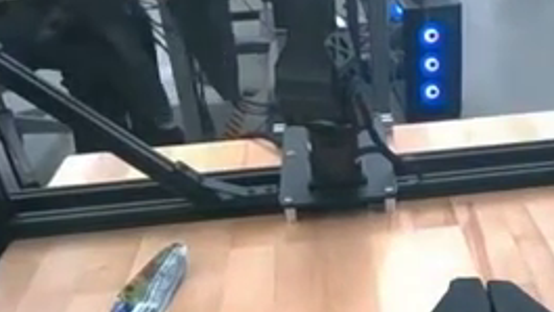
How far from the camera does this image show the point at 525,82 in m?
3.020

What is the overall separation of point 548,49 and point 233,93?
333.0 centimetres

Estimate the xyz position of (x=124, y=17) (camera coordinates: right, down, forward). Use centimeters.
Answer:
(-7.7, -7.2, 38.7)

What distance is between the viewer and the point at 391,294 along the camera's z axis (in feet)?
1.975

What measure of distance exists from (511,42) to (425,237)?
311.0 cm

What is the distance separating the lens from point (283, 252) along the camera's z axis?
689 millimetres

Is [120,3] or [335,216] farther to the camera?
[335,216]

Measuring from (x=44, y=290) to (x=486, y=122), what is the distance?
548 millimetres

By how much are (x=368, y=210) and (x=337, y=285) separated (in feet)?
0.428

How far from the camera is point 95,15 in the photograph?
0.376 m

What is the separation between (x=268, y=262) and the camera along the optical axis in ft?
2.215

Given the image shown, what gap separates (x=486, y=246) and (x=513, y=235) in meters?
0.035

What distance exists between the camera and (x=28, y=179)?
825mm

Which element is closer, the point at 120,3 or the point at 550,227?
the point at 120,3

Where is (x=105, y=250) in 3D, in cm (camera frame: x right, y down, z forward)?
(-16.9, 9.7, 73.6)

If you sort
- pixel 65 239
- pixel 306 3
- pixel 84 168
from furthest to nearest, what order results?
pixel 84 168 > pixel 65 239 > pixel 306 3

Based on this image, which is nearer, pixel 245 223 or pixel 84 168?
pixel 245 223

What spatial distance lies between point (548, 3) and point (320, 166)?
12.686 ft

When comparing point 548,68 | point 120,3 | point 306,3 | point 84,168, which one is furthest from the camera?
point 548,68

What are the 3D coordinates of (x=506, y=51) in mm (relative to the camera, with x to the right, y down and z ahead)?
(1191, -551, 3412)

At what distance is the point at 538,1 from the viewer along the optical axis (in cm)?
415.9

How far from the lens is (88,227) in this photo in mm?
771

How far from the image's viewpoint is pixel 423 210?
2.358 ft
